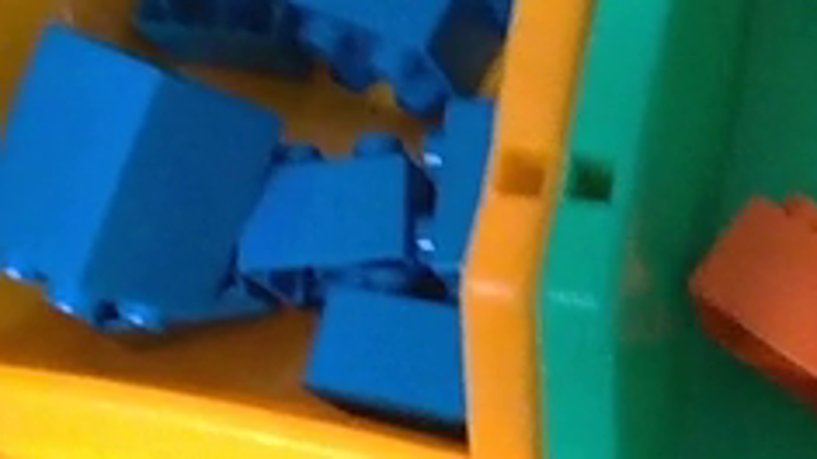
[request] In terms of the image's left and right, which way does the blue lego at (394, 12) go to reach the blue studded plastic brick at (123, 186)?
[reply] left
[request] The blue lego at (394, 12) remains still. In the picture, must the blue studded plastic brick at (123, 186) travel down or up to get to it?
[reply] up
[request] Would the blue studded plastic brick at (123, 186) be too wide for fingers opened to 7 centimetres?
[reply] no
